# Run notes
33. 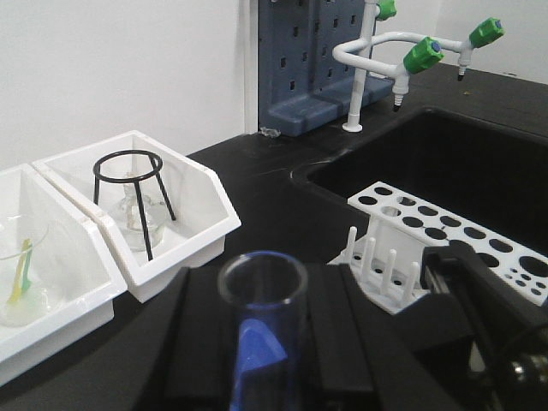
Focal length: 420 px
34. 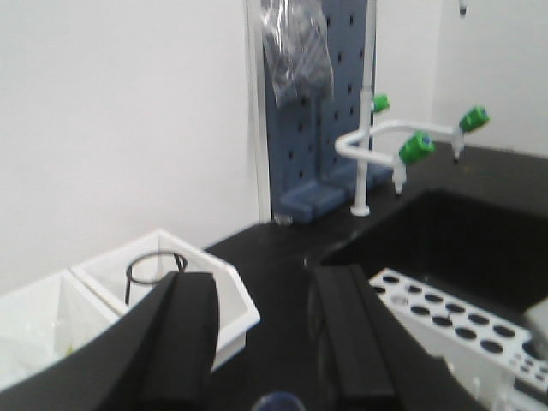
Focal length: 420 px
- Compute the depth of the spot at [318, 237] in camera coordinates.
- 89.4 cm.
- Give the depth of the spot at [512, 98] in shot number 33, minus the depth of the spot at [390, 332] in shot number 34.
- 103.6 cm.
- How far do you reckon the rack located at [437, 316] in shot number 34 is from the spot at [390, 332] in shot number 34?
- 47.0 cm.
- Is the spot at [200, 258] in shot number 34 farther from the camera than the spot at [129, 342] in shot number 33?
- Yep.
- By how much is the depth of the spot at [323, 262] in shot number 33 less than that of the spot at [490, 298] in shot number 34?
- 42.0 cm.
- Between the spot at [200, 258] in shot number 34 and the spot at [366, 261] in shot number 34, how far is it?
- 45.0 cm.
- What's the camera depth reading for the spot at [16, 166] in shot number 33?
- 54.8 cm.
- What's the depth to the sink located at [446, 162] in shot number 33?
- 102.2 cm.
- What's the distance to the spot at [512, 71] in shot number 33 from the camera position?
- 129.3 cm.
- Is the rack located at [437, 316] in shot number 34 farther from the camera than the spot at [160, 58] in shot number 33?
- Nope.
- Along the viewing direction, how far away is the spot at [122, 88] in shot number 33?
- 66.9 cm.
